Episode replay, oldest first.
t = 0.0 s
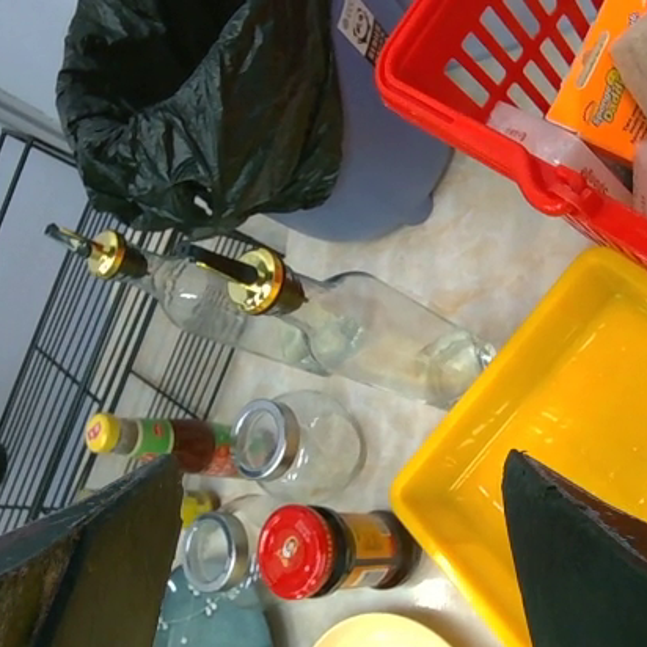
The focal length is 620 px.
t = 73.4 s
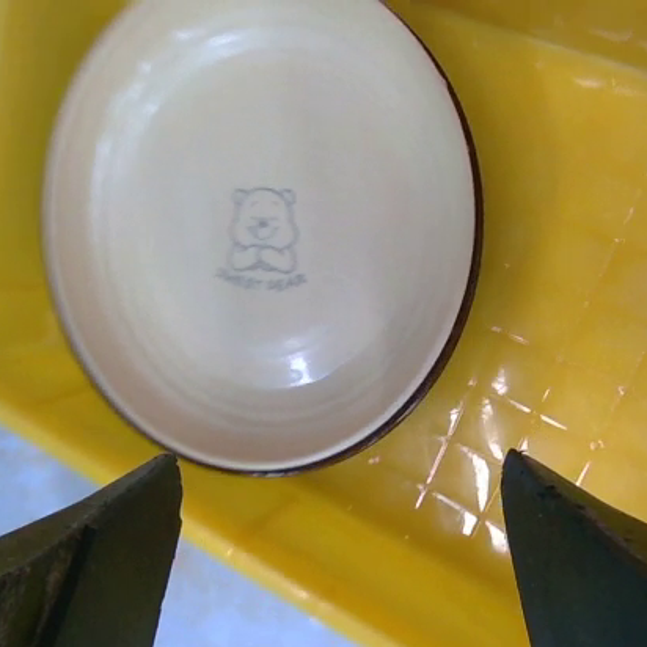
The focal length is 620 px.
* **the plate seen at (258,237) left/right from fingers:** left by 4 centimetres
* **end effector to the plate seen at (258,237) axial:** 14 centimetres
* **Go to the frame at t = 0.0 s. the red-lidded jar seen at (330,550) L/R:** left
